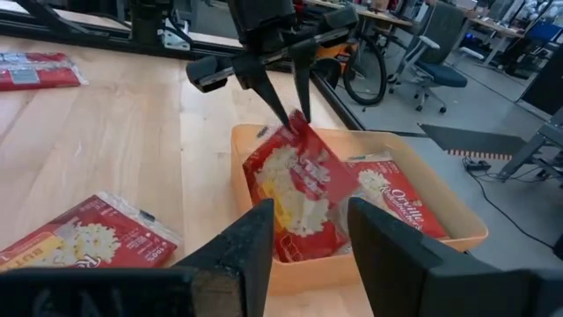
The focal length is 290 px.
pixel <486, 180> camera depth (feet): 7.5
less depth (pixel <266, 138> vs pixel <533, 155>): pixel <266, 138>
estimated depth of pixel <426, 40> (feet): 9.6
pixel <350, 64> range from camera (feet): 10.0
further back: pixel <226, 25> or pixel <149, 158>: pixel <226, 25>
pixel <426, 40> / pixel <266, 138> distance (feet): 10.6
real distance pixel <149, 158> to pixel <533, 155> (feet): 9.4
